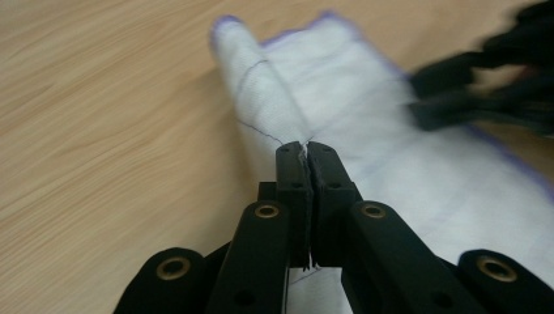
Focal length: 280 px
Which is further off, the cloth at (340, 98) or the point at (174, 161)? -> the cloth at (340, 98)
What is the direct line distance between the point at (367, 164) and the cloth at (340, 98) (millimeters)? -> around 55 mm
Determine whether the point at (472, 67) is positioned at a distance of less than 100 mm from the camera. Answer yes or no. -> no
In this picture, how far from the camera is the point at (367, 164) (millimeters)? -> around 175 mm
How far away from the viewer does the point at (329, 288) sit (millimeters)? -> around 114 mm
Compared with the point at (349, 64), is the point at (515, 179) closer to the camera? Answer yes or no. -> yes
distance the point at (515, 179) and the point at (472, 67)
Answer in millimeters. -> around 75 mm
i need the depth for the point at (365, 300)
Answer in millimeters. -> around 67 mm
